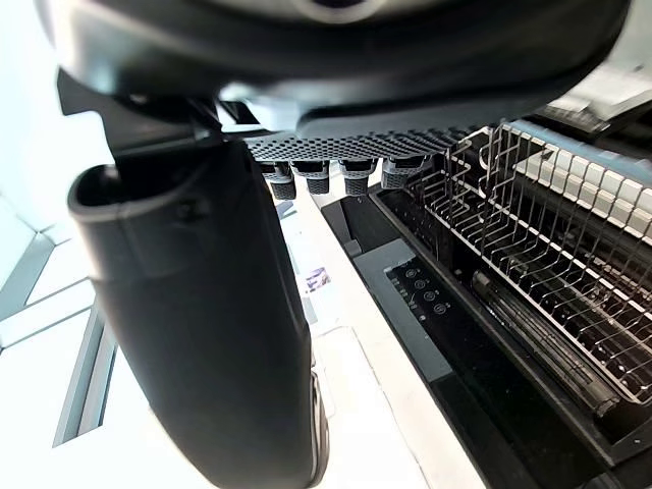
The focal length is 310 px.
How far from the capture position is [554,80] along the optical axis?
1.81 inches

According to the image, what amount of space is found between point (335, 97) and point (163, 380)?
0.058 meters

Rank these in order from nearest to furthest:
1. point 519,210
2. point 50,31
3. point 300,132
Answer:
1. point 50,31
2. point 300,132
3. point 519,210

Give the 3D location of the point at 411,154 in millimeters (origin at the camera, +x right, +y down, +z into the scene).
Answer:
(22, -27, 86)

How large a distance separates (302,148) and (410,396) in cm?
31.6

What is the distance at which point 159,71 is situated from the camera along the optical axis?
0.141 ft

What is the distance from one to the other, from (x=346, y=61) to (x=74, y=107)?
0.041 m

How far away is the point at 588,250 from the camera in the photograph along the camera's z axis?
0.444m

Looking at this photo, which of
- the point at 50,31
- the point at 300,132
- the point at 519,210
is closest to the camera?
the point at 50,31

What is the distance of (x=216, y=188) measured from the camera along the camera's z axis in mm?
50

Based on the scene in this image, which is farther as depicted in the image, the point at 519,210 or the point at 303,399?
the point at 519,210

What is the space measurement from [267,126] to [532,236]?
0.562 meters

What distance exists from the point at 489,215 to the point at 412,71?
0.583m

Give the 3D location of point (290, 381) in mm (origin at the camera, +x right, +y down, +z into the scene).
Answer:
(-9, 29, 67)

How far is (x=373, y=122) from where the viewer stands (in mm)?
55

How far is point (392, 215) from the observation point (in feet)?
1.944

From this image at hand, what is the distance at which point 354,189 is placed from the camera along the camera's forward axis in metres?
0.154

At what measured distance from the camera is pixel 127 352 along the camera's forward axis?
5.6 cm

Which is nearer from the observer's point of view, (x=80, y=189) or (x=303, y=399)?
(x=80, y=189)

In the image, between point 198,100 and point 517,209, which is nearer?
point 198,100

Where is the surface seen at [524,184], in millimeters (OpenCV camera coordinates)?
(334, -111, 534)

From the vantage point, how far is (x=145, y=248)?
48 mm
